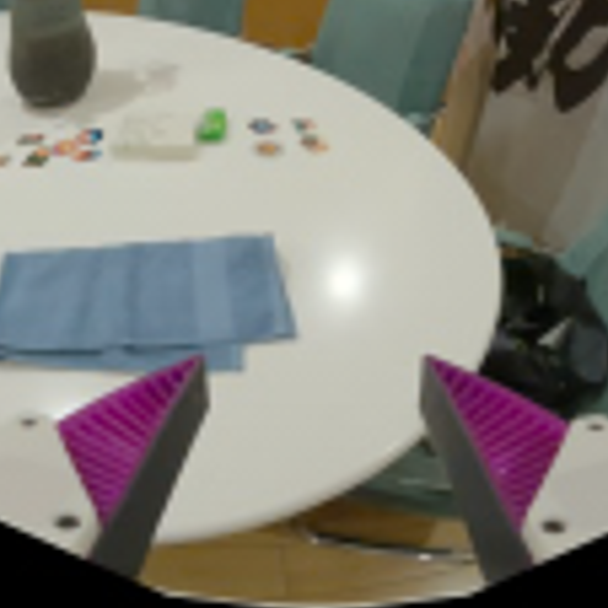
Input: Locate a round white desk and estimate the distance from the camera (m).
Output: <309, 207>, 0.70 m
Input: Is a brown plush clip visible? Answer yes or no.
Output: no
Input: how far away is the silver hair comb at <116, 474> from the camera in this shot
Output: I don't see the silver hair comb anywhere in the frame.
